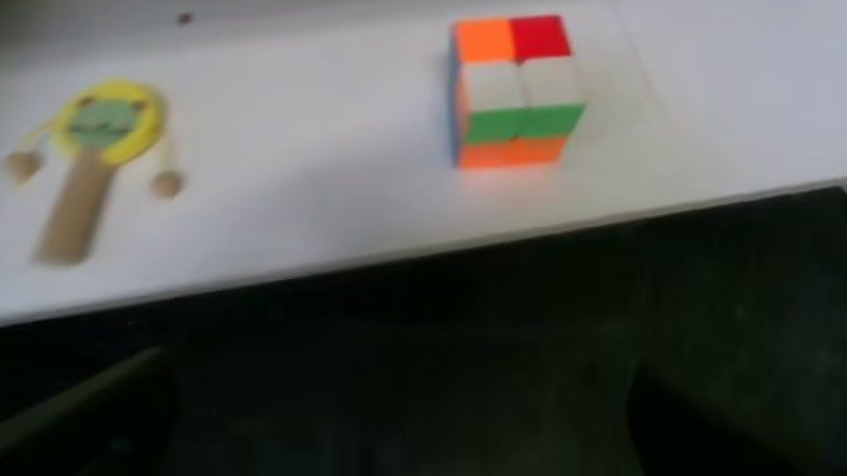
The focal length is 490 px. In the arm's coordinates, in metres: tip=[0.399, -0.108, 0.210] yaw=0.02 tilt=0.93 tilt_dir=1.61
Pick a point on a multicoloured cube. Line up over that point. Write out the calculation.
Multicoloured cube: at (520, 91)
Where the gripper would land: (414, 411)
Offset right in the image ≈ 0.043 m
Offset up in the image ≈ 0.123 m
Image right, in the arm's axes = (cos(yaw), sin(yaw)) = (cos(0.02), sin(0.02)) = (1.000, 0.020)
Image up, in the arm's axes = (-sin(yaw), cos(yaw)) = (-0.020, 1.000)
Move = offset right × image right + offset up × image up = 0.043 × (1.000, 0.020) + 0.123 × (-0.020, 1.000) = (0.041, 0.124) m
Goal = tip + move = (0.399, -0.108) + (0.041, 0.124) = (0.440, 0.016) m
Length of the move = √(0.041² + 0.124²) = 0.131 m
Lined up before the move (within 0.02 m)? 0.131 ≥ 0.02, so no
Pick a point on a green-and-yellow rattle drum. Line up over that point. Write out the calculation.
Green-and-yellow rattle drum: at (94, 165)
Where the gripper would land: (414, 411)
Offset right in the image ≈ -0.164 m
Offset up in the image ≈ 0.105 m
Image right, in the arm's axes = (cos(yaw), sin(yaw)) = (cos(0.02), sin(0.02)) = (1.000, 0.020)
Image up, in the arm's axes = (-sin(yaw), cos(yaw)) = (-0.020, 1.000)
Move = offset right × image right + offset up × image up = -0.164 × (1.000, 0.020) + 0.105 × (-0.020, 1.000) = (-0.166, 0.102) m
Goal = tip + move = (0.399, -0.108) + (-0.166, 0.102) = (0.233, -0.006) m
Length of the move = √((-0.166)² + 0.102²) = 0.195 m
Lined up before the move (within 0.02 m)? 0.195 ≥ 0.02, so no
